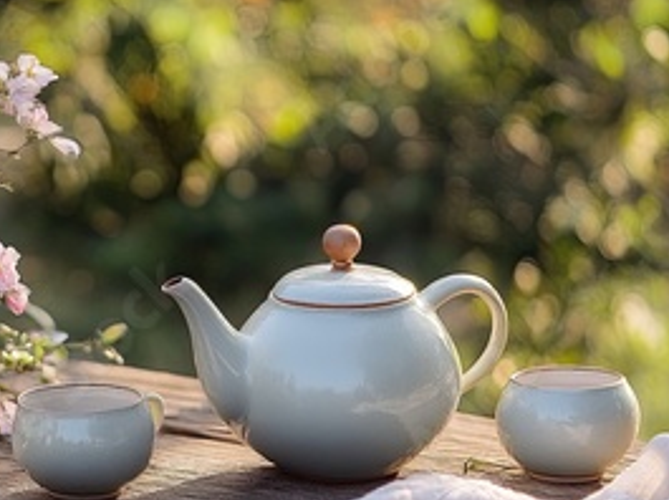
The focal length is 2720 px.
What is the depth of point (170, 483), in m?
1.666
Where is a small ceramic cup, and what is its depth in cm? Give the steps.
Location: (84, 438)
Edge pixels: (13, 443), (160, 428)
Span in the image = √((160 - 13)² + (443 - 428)²) = 148 px
Physical span ≈ 8.7 cm
Distance = focal length × physical span / span in the image = 2720 × 8.7 / 148 = 159.9 cm
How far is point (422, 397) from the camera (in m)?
1.642
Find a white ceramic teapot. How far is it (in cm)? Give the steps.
Location: (339, 364)
Edge pixels: (198, 372), (501, 354)
Span in the image = √((501 - 198)² + (372 - 354)²) = 304 px
Physical span ≈ 18.3 cm
Distance = focal length × physical span / span in the image = 2720 × 18.3 / 304 = 163.7 cm
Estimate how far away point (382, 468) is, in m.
1.651
